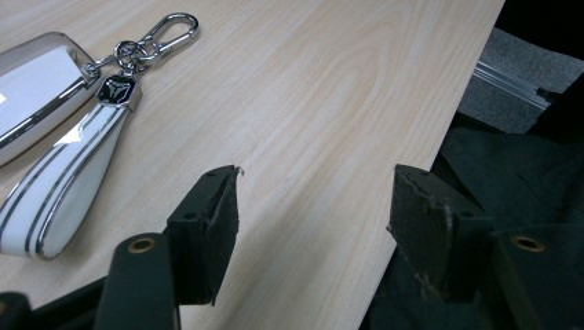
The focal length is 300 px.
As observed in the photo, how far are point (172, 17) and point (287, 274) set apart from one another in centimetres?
16.0

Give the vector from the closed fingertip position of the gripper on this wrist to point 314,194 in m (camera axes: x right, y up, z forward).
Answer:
(0.001, -0.006, 0.028)

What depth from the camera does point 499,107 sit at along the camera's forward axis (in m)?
1.019

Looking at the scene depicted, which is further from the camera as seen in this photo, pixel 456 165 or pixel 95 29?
pixel 456 165

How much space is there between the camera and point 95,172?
12.6 cm

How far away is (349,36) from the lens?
0.197 metres

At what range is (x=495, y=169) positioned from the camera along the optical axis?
10.68 inches

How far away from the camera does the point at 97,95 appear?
0.469 feet

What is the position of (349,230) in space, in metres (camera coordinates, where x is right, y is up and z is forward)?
(0.026, -0.030, 0.136)

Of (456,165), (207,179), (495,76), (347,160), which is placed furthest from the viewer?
(495,76)

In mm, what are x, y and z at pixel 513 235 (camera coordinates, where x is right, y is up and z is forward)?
(50, -16, 67)

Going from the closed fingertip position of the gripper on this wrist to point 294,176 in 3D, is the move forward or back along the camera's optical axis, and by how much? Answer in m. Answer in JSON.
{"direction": "forward", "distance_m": 0.031}

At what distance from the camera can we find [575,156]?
0.287 metres

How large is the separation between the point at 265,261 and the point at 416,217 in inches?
2.62

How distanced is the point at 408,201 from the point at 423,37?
0.538 feet

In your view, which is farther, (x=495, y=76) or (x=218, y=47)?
(x=495, y=76)

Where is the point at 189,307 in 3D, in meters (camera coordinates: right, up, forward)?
(-0.039, -0.054, 0.113)

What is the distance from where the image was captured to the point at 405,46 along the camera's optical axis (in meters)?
0.200

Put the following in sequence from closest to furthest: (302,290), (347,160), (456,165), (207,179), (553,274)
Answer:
(553,274) < (207,179) < (302,290) < (347,160) < (456,165)

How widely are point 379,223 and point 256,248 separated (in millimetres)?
58

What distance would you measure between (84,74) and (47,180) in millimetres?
58

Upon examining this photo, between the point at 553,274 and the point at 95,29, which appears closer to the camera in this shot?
the point at 553,274

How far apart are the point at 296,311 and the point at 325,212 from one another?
44 millimetres

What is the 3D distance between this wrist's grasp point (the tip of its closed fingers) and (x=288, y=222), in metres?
0.029

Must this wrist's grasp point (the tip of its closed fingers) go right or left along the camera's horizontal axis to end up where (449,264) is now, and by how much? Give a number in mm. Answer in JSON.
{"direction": "right", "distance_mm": 28}

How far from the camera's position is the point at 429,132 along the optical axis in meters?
0.169

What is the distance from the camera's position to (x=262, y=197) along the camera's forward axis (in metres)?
0.138
